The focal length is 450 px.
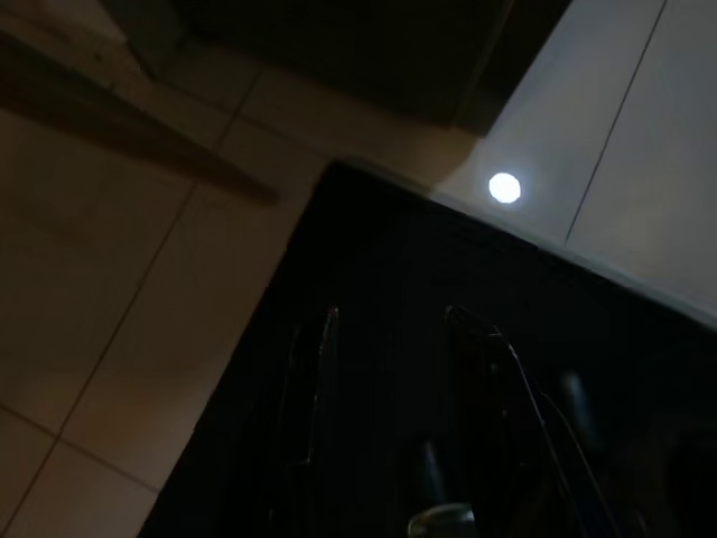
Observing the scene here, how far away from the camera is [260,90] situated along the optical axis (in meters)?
0.81

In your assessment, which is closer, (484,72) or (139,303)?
(484,72)

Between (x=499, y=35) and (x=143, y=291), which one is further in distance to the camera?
(x=143, y=291)

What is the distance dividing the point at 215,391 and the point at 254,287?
0.569 ft

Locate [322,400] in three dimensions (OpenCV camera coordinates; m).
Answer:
(-0.006, 0.022, 0.077)

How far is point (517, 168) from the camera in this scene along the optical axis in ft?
2.46

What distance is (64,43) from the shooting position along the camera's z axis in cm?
80.7

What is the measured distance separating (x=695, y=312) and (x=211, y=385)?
77.7cm

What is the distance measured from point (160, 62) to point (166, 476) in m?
0.70

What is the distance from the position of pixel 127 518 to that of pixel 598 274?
82.5cm

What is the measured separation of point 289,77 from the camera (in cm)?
81.5

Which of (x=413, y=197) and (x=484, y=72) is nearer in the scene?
(x=484, y=72)

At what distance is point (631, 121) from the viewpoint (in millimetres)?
770

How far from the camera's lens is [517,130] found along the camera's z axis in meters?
0.76

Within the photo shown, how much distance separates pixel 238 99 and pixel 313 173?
0.667ft

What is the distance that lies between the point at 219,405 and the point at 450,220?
18.53 inches

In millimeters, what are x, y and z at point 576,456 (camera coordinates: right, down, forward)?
(34, 29, 69)

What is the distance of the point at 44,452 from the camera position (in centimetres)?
69.5

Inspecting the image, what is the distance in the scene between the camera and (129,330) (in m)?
0.73

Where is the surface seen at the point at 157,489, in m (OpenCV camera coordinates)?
(-0.306, 0.333, 0.677)

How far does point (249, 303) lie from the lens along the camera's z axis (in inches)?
28.45
